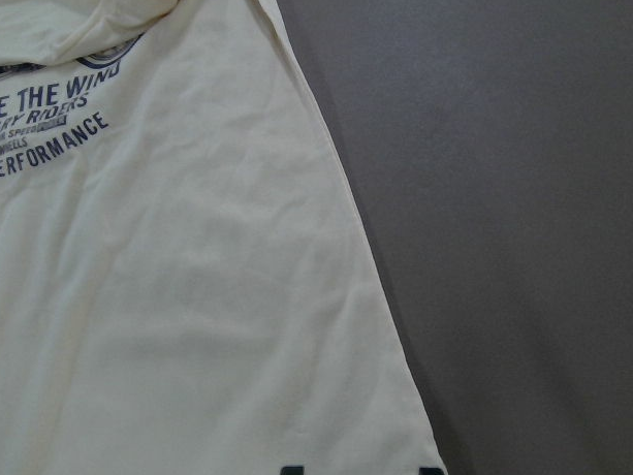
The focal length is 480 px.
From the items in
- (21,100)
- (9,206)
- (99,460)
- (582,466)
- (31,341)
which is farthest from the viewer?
(21,100)

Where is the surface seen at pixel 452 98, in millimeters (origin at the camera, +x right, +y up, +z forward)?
(73, 74, 254)

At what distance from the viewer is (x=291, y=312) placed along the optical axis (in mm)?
227

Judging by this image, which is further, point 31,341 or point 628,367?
point 31,341

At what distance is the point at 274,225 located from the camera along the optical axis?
9.61 inches

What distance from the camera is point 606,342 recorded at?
20.4cm

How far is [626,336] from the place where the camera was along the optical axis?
0.204 meters

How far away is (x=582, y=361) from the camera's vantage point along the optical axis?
0.203 m

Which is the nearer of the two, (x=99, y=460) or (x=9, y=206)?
(x=99, y=460)

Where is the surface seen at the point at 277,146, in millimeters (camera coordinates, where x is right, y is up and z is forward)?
(-21, 50, 260)

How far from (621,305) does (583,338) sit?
23 millimetres

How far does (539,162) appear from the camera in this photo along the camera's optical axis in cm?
23.5

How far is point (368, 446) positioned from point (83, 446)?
0.431ft

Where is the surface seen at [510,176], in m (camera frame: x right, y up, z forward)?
(0.096, 0.030, 0.235)

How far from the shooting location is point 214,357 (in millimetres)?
226

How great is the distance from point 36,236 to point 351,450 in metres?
0.200

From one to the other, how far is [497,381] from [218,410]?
0.407ft

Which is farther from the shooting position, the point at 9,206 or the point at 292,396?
the point at 9,206

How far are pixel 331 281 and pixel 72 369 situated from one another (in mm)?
133

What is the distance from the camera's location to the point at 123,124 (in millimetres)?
279

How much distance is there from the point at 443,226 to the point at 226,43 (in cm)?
17.1

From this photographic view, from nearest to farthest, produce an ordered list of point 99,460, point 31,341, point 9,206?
point 99,460 < point 31,341 < point 9,206

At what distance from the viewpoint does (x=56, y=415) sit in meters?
0.227
